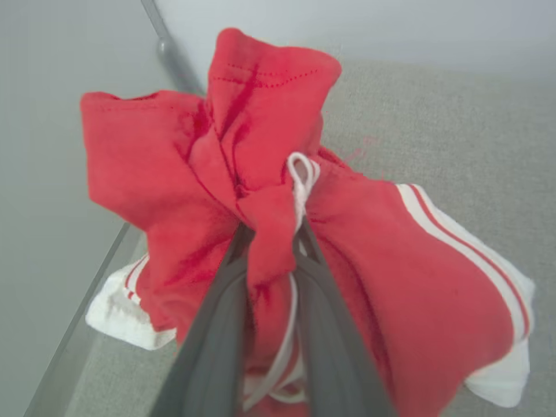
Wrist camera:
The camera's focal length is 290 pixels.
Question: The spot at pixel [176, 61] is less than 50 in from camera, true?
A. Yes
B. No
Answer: A. Yes

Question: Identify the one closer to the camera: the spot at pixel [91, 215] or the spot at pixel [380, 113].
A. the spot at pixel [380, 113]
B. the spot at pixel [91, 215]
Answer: A. the spot at pixel [380, 113]

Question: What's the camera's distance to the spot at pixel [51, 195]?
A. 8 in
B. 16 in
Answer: B. 16 in

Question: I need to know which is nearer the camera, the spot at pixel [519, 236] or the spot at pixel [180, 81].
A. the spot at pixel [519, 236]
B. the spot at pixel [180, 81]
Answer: A. the spot at pixel [519, 236]

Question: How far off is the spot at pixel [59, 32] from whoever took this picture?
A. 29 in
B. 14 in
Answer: B. 14 in

